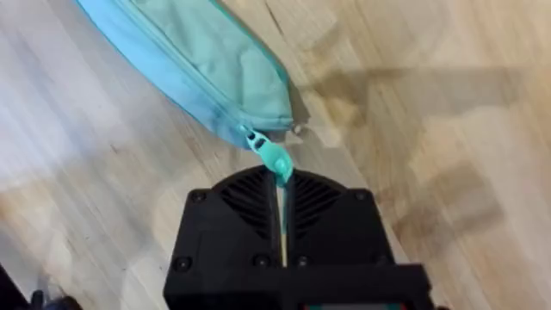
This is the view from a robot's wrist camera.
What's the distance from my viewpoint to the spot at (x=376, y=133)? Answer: Estimated at 28.0 cm.
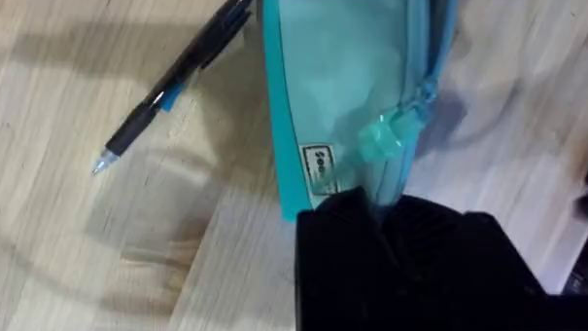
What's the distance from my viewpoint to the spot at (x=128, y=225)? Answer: Estimated at 22.7 cm.
